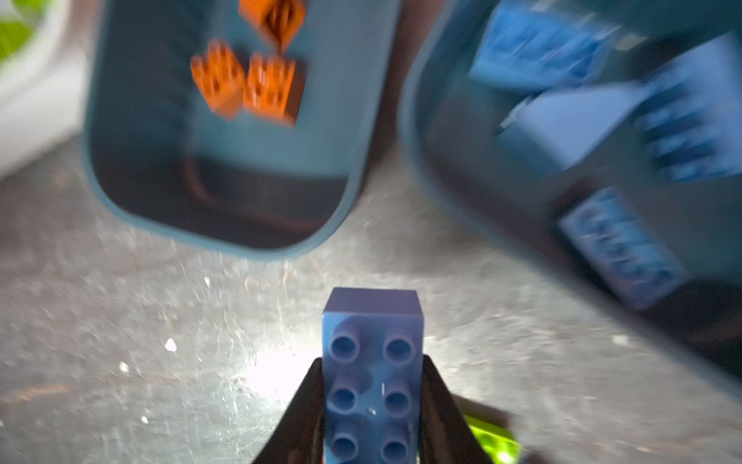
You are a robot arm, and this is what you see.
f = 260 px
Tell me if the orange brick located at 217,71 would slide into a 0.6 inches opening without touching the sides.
No
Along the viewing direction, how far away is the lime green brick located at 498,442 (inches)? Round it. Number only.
6
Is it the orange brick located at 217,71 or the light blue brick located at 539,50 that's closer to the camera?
light blue brick
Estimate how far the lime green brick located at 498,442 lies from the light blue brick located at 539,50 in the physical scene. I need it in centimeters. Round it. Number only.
23
